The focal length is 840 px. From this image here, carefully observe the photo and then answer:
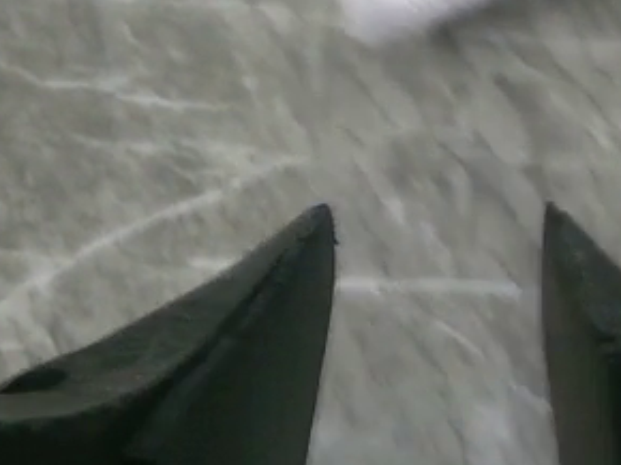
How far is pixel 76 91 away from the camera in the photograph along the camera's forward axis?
0.260m

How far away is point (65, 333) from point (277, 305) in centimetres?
19.1

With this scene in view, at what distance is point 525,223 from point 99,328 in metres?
0.137

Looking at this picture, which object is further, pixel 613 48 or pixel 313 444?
pixel 313 444

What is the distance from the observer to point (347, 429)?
27.9cm

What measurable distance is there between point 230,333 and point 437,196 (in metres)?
0.161

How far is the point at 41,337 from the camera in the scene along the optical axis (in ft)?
0.947

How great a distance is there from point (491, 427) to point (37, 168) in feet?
0.526

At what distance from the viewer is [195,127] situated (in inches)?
10.11

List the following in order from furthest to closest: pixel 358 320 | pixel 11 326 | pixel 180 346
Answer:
pixel 11 326 > pixel 358 320 > pixel 180 346

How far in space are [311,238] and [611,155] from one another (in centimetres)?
13.5

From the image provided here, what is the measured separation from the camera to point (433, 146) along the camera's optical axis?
244 millimetres

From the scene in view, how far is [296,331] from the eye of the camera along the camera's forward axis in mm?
124

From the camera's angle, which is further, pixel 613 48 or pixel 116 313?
pixel 116 313

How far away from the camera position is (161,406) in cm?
7.5

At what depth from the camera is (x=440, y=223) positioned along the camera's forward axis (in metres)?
0.251

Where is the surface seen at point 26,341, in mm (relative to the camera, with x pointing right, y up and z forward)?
(-87, -33, 290)

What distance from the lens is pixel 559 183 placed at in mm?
240

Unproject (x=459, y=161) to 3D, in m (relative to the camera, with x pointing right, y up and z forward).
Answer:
(0.044, 0.020, 0.244)

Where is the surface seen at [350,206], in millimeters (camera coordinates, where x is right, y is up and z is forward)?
(12, 8, 255)

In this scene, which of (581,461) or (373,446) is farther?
(373,446)

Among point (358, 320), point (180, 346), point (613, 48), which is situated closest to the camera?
point (180, 346)

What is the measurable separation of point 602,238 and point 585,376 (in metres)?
0.160
